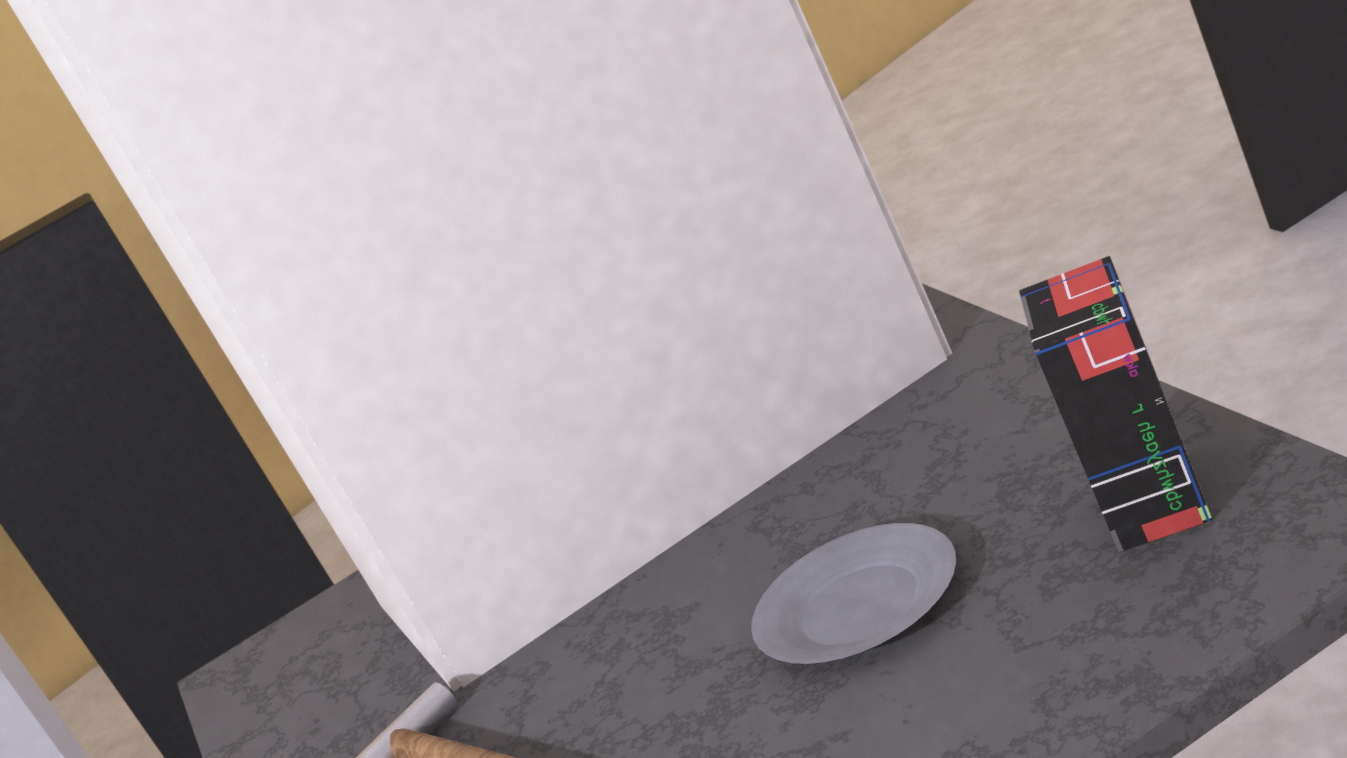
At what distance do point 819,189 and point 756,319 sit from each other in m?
0.12

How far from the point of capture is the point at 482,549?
151.9cm

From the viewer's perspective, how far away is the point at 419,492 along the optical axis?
1.49 metres

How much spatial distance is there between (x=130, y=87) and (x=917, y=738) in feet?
2.27

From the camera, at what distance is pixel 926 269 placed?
3.71 meters

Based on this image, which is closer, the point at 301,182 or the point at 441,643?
the point at 301,182

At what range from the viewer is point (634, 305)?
1527 millimetres

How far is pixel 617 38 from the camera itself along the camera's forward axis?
1473 mm

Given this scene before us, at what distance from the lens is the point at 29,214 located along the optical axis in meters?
3.66

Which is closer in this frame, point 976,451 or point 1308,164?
point 976,451

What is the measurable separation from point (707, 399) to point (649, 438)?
0.06 m

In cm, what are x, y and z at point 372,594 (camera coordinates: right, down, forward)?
(-27.4, 19.7, 175.6)

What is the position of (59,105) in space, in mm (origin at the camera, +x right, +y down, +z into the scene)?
(-1171, -522, 3678)

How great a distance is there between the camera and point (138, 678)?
2.94 metres

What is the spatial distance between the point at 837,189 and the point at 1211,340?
159.8cm

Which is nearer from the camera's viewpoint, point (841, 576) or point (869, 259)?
point (841, 576)

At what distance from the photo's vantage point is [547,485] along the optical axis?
1.53 meters

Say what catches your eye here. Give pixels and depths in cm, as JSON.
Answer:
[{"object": "box", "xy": [1113, 404], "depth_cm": 125.3}]
